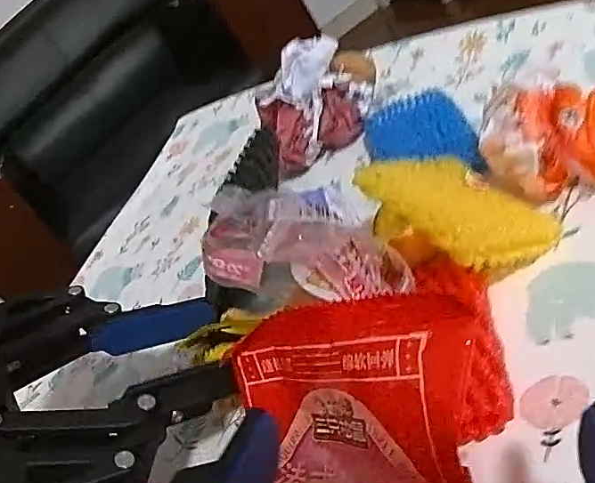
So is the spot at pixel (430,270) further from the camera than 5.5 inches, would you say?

yes

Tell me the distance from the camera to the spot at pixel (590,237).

The camera's distance to the spot at pixel (590,237) comes out to 8 inches.

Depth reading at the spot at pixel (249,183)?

As far as I can tell, the spot at pixel (249,183) is 11 inches from the camera.

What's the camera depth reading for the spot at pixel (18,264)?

Relative to the camera, the spot at pixel (18,264) sits at a depth of 40 inches.

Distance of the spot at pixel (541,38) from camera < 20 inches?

yes

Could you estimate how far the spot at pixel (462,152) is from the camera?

Seen from the camera, the spot at pixel (462,152) lies at a depth of 11 inches.

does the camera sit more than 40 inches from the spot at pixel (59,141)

yes

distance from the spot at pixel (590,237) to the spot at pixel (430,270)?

From the spot at pixel (590,237) to the spot at pixel (430,270) it is 3 inches.

